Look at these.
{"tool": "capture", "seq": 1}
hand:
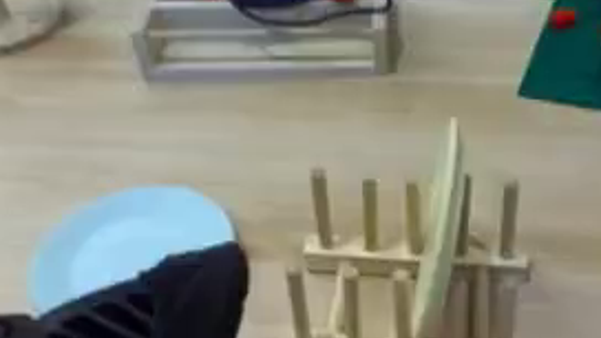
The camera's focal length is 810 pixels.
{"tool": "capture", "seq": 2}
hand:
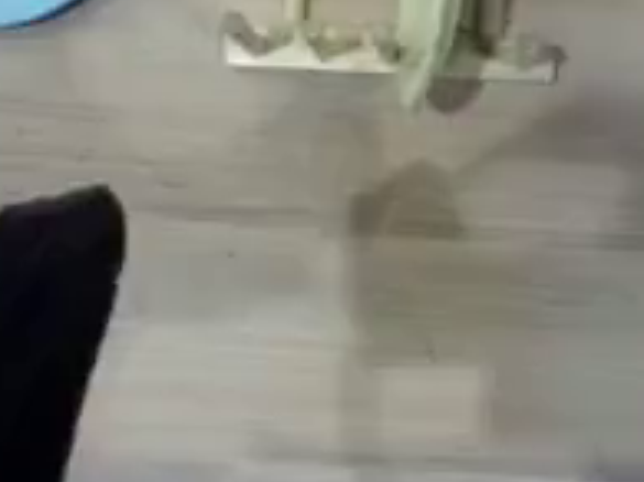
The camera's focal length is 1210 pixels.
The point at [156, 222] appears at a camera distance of 482 mm.
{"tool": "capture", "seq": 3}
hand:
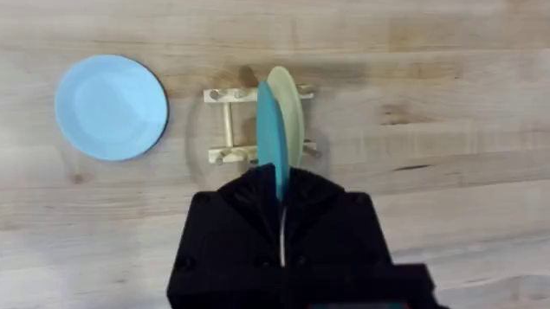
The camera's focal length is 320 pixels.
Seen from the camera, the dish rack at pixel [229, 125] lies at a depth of 369 mm.
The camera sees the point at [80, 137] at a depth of 347 mm.
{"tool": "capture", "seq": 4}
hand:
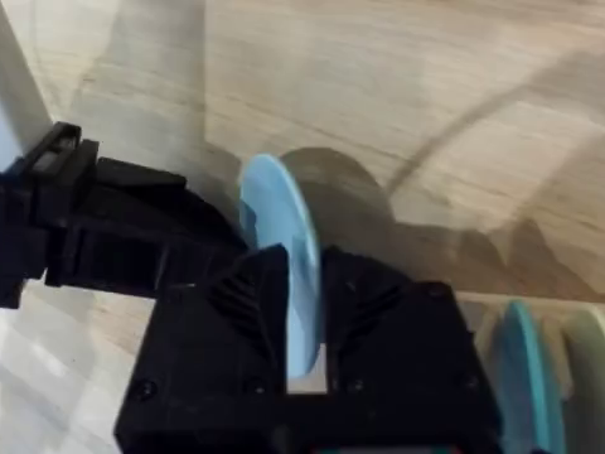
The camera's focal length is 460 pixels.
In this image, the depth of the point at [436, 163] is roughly 231 mm.
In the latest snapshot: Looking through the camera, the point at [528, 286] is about 220 mm away.
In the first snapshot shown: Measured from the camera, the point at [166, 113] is 599 mm away.
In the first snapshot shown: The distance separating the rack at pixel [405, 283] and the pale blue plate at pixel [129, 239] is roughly 168 mm.
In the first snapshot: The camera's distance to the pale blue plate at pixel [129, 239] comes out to 498 mm.
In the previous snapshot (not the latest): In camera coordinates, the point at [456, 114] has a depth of 417 mm.
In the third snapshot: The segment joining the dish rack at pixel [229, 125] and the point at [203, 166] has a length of 59 mm.
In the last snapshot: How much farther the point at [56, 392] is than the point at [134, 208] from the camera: 182 mm.
